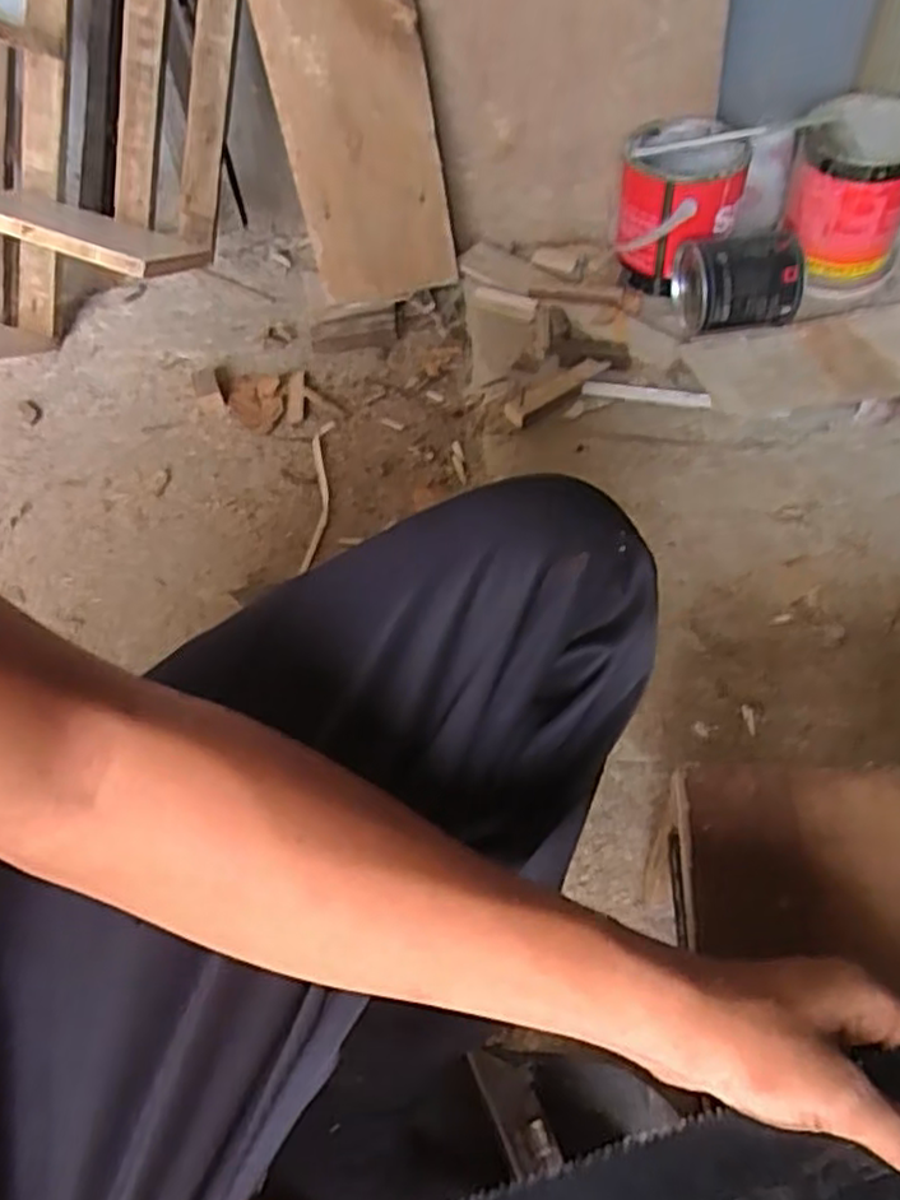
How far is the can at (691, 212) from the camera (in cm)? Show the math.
Opposite edges: (666, 120), (666, 292)
Physical size ≈ 21.8 cm
Size in the image = 292 − 120 = 172 px
Focal length ≈ 840 px
Distance from the camera = focal length × physical size ÷ size in the image = 840 × 21.8 ÷ 172 = 106.5 cm
